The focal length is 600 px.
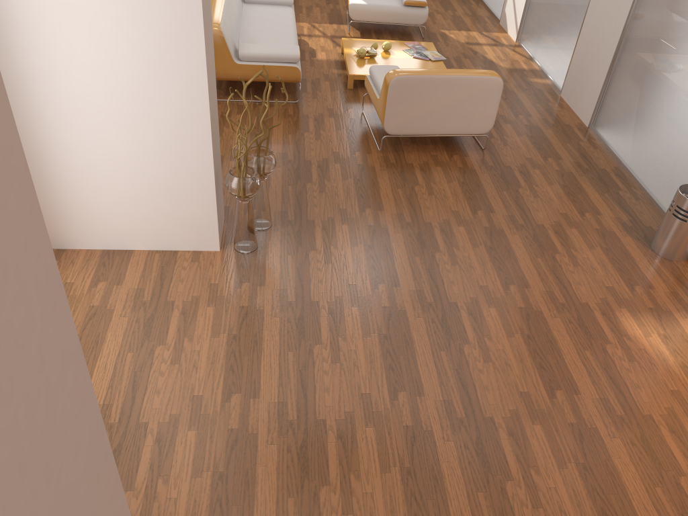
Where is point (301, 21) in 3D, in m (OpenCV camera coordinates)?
(-0.52, -2.86, 7.21)

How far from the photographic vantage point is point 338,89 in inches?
225

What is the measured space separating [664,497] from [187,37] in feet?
9.84

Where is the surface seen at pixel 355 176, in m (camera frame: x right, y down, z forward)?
(0.09, -0.61, 4.48)

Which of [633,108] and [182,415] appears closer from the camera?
[182,415]

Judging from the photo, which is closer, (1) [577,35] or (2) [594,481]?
(2) [594,481]

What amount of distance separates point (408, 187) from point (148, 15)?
2229mm

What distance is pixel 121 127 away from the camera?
10.2 feet

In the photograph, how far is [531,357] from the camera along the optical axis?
316cm

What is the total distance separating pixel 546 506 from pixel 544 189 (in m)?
2.65

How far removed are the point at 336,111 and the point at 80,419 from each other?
4507 millimetres

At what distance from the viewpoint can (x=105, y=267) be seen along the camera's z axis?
3.47 meters

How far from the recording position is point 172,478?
2479 millimetres

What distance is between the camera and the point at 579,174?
476 centimetres

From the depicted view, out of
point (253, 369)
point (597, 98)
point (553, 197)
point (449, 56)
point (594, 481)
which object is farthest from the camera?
point (449, 56)

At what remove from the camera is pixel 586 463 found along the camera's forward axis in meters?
2.68

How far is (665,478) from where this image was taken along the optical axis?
2.65 metres

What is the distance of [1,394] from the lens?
831 millimetres

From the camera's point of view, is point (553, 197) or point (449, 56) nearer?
point (553, 197)

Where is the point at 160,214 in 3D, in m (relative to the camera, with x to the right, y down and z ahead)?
(-1.07, -0.25, 3.47)

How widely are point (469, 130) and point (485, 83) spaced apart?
1.30 feet

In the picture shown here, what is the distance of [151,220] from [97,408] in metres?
2.37

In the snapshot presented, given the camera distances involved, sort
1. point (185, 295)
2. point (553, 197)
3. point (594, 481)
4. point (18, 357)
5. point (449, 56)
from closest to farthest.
point (18, 357) → point (594, 481) → point (185, 295) → point (553, 197) → point (449, 56)
